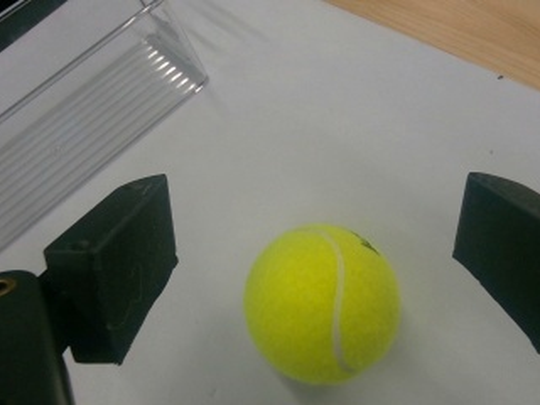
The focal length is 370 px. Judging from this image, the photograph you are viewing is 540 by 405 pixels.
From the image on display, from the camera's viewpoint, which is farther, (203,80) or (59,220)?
(203,80)

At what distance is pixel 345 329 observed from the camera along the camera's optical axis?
13.2 cm

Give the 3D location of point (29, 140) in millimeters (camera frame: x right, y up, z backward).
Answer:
(-197, 51, -311)

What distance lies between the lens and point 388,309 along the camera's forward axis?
0.456 ft

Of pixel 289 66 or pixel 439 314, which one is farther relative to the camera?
pixel 289 66

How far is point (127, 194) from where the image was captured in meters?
0.088

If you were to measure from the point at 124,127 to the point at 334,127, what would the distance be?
16.3cm

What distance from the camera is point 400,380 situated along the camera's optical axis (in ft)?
0.553

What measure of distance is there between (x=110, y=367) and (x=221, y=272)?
80 millimetres

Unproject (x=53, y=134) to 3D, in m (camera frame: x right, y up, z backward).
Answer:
(-0.176, 0.056, -0.307)

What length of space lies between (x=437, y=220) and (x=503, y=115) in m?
0.080

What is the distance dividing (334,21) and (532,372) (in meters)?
0.261

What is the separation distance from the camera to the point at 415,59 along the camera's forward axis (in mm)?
247

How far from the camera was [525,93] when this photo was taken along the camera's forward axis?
0.700 ft

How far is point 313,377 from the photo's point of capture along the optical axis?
5.56 inches

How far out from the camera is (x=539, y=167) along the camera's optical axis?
0.192 metres

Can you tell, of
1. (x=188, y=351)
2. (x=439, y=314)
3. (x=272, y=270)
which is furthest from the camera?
(x=188, y=351)

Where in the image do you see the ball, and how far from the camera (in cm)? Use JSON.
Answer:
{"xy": [321, 304], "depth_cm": 13.2}
